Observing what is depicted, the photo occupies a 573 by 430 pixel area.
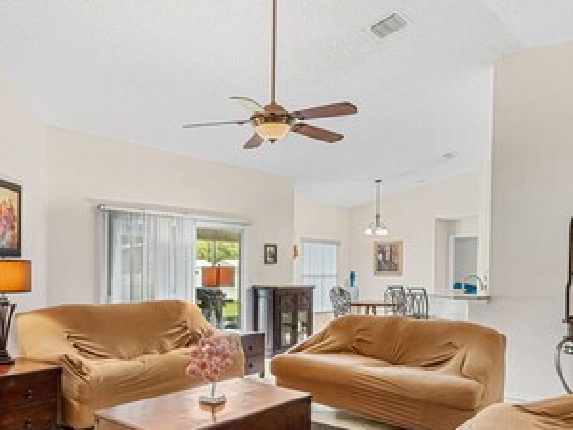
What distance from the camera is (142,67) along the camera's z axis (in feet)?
14.5

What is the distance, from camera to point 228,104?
211 inches

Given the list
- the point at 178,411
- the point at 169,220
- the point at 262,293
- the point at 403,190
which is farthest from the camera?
the point at 403,190

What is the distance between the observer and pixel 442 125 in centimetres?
676

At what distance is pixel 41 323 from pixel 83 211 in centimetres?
159

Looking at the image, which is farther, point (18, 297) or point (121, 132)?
point (121, 132)

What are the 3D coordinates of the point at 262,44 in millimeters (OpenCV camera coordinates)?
(-226, -1329, 4316)

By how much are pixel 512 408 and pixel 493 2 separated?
2977mm

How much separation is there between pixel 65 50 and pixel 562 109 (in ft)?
13.9

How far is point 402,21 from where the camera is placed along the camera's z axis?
4233 mm

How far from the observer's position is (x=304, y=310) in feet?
24.8

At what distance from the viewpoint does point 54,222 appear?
16.5ft

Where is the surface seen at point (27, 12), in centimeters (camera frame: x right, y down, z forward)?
(-177, -135, 348)

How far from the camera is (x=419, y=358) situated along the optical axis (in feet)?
14.5

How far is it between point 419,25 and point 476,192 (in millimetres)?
6424

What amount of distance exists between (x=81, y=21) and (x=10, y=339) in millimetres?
2671

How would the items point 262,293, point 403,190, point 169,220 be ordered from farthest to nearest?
point 403,190 → point 262,293 → point 169,220

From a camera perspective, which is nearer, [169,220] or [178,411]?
[178,411]

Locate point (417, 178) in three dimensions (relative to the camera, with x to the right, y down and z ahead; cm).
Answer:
(230, -59, 985)

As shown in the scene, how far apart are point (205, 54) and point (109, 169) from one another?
6.37 ft

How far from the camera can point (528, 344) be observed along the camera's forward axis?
4.90 meters

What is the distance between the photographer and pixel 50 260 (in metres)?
4.93

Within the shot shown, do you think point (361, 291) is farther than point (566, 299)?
Yes
